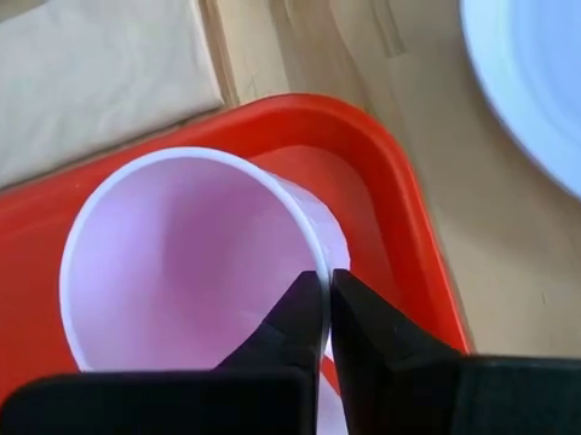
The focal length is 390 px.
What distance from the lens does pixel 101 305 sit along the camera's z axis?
12.6 cm

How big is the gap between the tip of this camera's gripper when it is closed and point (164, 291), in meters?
0.07

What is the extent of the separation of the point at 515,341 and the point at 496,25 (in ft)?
0.49

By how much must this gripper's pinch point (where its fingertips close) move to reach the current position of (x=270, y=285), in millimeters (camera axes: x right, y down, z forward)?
(-18, 10, 60)

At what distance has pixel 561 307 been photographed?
0.18 m

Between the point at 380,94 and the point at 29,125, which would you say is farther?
the point at 29,125

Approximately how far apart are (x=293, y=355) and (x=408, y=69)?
0.20 metres

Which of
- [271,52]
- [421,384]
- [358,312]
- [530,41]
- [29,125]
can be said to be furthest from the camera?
[29,125]

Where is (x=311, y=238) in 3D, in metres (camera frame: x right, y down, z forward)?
(0.005, 0.005, 0.101)

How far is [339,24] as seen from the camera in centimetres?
22.9

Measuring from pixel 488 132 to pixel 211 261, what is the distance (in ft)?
0.49

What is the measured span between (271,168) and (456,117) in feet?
0.33

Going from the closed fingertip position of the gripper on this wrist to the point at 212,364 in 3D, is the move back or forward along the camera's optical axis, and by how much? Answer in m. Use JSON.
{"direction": "forward", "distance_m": 0.039}

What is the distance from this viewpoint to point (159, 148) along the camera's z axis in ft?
0.74

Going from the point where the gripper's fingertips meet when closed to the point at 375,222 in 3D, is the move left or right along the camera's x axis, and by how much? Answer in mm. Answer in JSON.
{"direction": "right", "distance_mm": 35}

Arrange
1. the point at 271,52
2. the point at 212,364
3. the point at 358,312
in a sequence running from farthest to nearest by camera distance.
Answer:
1. the point at 271,52
2. the point at 212,364
3. the point at 358,312

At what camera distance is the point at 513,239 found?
0.615 feet

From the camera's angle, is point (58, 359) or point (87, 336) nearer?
point (87, 336)

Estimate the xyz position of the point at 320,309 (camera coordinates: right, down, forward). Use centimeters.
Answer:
(0.6, 1.9, 8.2)

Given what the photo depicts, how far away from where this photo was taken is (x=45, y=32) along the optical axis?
0.919 feet

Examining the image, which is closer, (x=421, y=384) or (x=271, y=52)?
(x=421, y=384)

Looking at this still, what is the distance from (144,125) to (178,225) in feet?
0.40

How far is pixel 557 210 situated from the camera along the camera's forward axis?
0.605 ft

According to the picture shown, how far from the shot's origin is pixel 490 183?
19.4 cm

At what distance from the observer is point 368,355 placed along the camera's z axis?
6.6 centimetres

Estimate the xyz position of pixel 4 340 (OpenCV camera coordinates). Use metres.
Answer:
(-0.189, 0.081, 0.253)

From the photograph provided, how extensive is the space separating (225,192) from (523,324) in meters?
0.15
